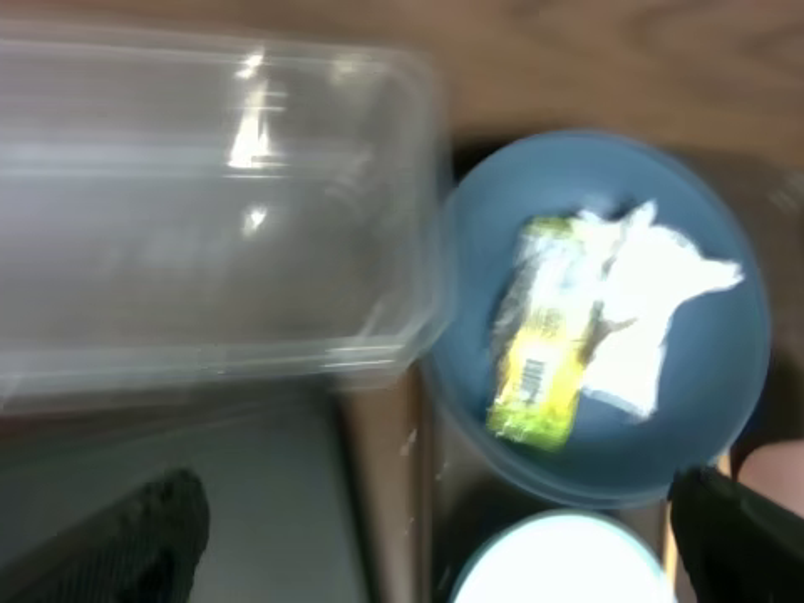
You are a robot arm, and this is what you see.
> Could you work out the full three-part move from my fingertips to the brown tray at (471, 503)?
Right 20 mm; down 161 mm; forward 152 mm.
